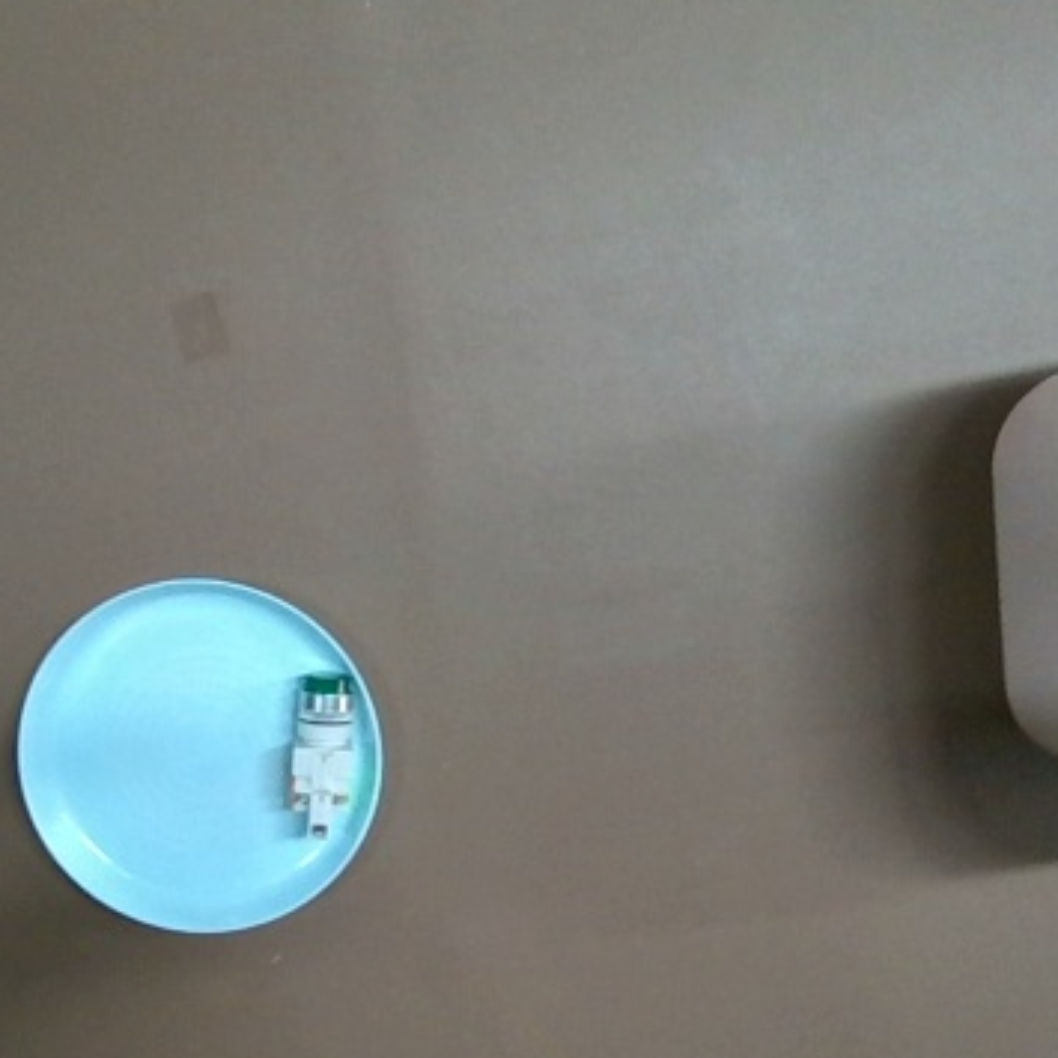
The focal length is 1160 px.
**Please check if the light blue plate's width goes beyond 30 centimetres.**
no

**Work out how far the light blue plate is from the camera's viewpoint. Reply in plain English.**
That's 59.7 centimetres.

